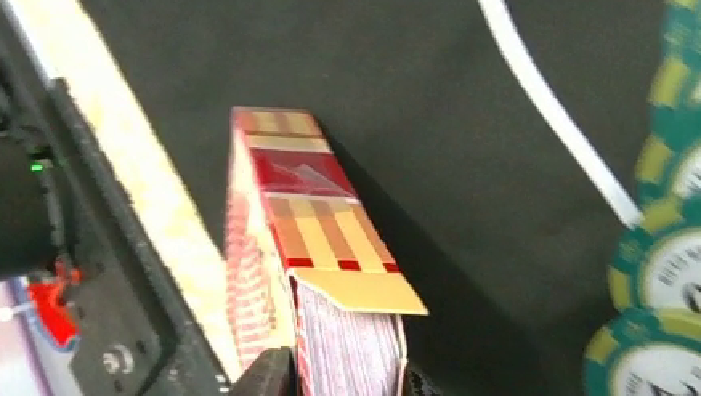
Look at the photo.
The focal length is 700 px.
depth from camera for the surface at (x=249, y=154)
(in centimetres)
Estimated at 17.6 centimetres.
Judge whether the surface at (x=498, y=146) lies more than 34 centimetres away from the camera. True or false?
False.
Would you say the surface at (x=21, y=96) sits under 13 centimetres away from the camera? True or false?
False.
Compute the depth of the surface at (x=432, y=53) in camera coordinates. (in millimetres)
It's 163 millimetres away.
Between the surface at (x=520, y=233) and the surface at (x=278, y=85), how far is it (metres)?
About 0.087 metres, straight-line.
